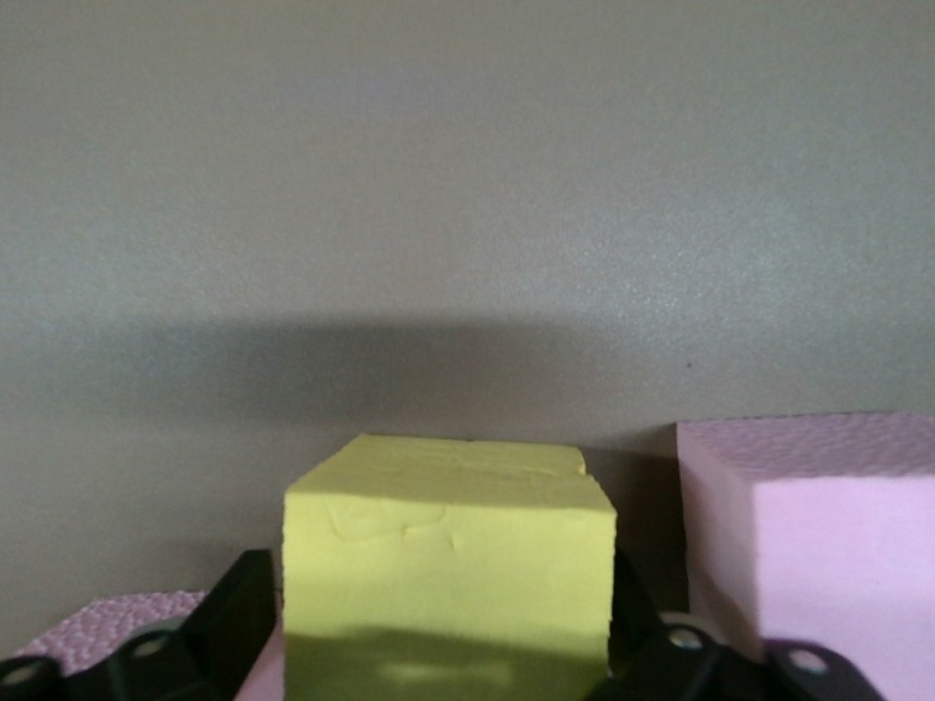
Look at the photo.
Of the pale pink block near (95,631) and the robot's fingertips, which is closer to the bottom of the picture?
The pale pink block near (95,631)
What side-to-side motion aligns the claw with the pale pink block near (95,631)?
Left 9.5 cm
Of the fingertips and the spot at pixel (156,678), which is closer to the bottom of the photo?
The spot at pixel (156,678)
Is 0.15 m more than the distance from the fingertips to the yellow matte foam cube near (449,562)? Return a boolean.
True
